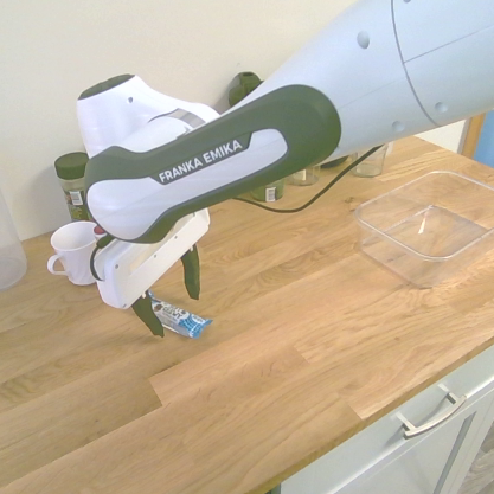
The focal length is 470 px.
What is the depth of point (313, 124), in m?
0.314
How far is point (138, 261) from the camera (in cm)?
58.4
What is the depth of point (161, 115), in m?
0.476
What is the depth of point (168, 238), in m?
0.622
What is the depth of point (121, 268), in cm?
55.9
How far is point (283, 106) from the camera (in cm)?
31.5
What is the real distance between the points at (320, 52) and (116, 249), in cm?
33.6
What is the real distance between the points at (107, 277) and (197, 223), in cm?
16.7
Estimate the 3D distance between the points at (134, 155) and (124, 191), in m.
0.031
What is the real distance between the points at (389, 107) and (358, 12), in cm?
6.7
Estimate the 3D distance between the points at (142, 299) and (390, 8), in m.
0.439
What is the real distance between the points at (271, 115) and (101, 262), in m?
0.308
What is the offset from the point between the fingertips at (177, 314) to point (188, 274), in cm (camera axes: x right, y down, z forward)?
1.8, -6.1, -0.6
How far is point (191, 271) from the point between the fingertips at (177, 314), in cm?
7.0
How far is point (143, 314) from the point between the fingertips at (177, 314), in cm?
7.3
